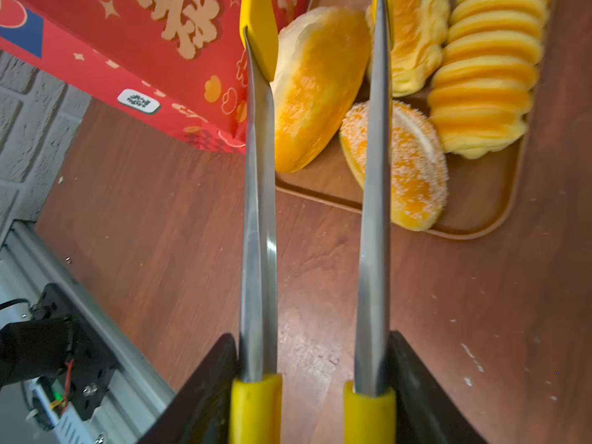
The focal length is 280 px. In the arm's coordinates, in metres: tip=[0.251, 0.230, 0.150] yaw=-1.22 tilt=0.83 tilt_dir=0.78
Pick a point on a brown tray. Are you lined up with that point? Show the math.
Brown tray: pixel (482, 180)
Going straight down, the gripper lands at: (315, 350)
Offset right in the image: about 0.075 m
Offset up in the image: about 0.090 m
Image right, in the arm's axes = (cos(yaw), sin(yaw)) = (cos(-1.22), sin(-1.22)) = (0.344, -0.939)
Image up, in the arm's axes = (-sin(yaw), cos(yaw)) = (0.939, 0.344)
Move = offset right * image right + offset up * image up = 0.075 * (0.344, -0.939) + 0.090 * (0.939, 0.344) = (0.110, -0.039) m
New position = tip + move = (0.251, 0.230) + (0.110, -0.039) = (0.361, 0.191) m
Distance to move = sqrt(0.110^2 + (-0.039)^2) = 0.117 m
Lined up (within 0.02 m)? 0.117 >= 0.02, so no
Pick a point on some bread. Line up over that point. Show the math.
Bread: pixel (325, 42)
Going straight down, the gripper lands at: (315, 350)
Offset right in the image: about -0.023 m, after correcting for the viewing angle (in raw pixels, the point is right of the landing spot)
Offset up in the image: about 0.181 m
Image right, in the arm's axes = (cos(yaw), sin(yaw)) = (cos(-1.22), sin(-1.22)) = (0.344, -0.939)
Image up, in the arm's axes = (-sin(yaw), cos(yaw)) = (0.939, 0.344)
Move = offset right * image right + offset up * image up = -0.023 * (0.344, -0.939) + 0.181 * (0.939, 0.344) = (0.162, 0.084) m
New position = tip + move = (0.251, 0.230) + (0.162, 0.084) = (0.413, 0.314) m
Distance to move = sqrt(0.162^2 + 0.084^2) = 0.182 m
Lined up to begin with (within 0.02 m)? 0.182 >= 0.02, so no
